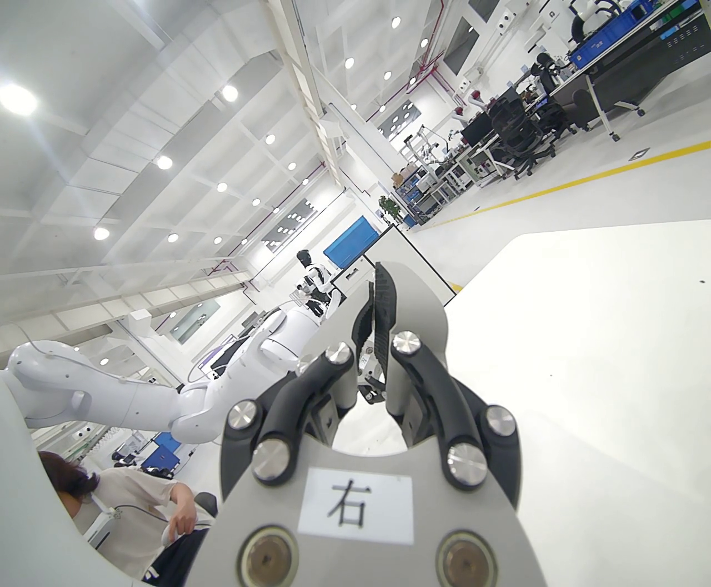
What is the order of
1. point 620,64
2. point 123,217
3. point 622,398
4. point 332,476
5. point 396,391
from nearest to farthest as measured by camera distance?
point 332,476, point 396,391, point 622,398, point 620,64, point 123,217

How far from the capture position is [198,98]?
3.43 m

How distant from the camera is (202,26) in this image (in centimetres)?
277.2

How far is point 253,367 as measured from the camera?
0.49 metres

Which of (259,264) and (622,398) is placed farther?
(259,264)

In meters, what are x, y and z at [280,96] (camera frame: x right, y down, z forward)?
(-1.463, -3.373, 4.888)

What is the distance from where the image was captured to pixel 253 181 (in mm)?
5920

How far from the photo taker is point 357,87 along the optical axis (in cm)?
575.4

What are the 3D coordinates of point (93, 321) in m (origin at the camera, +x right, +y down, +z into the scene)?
(-4.556, 0.774, 4.222)

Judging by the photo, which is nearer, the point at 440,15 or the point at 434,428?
the point at 434,428

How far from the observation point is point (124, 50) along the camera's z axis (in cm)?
249.0

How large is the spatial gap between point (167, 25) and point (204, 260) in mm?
4883

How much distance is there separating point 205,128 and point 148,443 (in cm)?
564.3

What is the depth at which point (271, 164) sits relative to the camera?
592.5cm

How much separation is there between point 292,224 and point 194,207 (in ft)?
7.64

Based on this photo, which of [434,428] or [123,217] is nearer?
[434,428]

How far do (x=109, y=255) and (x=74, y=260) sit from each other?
0.56 m

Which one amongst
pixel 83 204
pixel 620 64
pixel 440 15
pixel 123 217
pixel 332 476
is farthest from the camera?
pixel 440 15

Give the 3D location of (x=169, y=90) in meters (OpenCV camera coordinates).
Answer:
(-2.329, -2.285, 3.078)

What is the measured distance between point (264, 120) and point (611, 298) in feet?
19.71

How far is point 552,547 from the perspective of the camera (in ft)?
0.59

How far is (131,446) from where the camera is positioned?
14.493ft

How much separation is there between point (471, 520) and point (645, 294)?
37.0 centimetres
